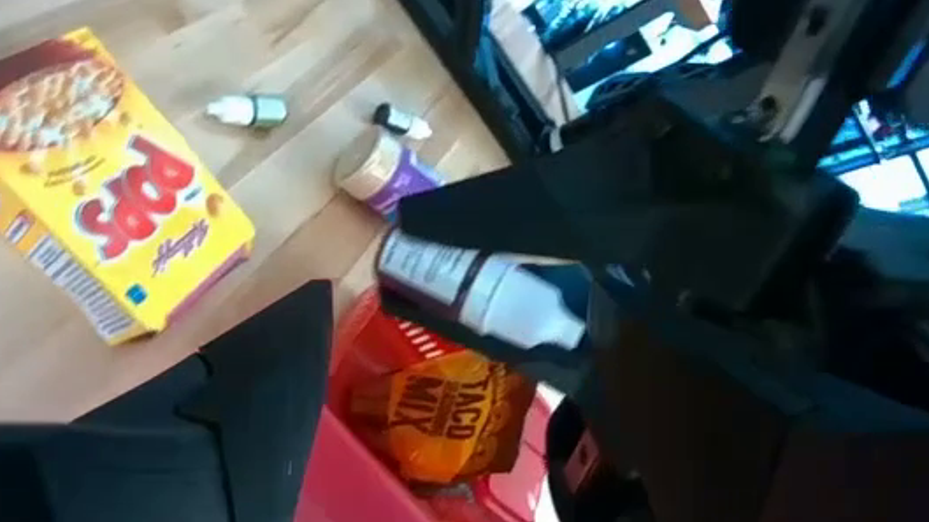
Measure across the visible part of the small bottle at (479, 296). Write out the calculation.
Actual size ≈ 1.7 cm
Endpoints: (469, 328), (493, 256)
Apparent size = √((493 - 469)² + (328 - 256)²) = 76 px
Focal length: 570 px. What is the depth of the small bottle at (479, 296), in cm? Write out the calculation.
Depth = focal length × actual size / apparent size = 570 × 1.7 / 76 = 12.8 cm
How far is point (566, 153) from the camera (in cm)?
14.6
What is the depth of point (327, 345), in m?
0.100
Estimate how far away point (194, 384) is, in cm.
6.5
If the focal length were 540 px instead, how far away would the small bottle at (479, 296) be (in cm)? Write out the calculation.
Depth = focal length × actual size / apparent size = 540 × 1.7 / 76 = 12.1 cm
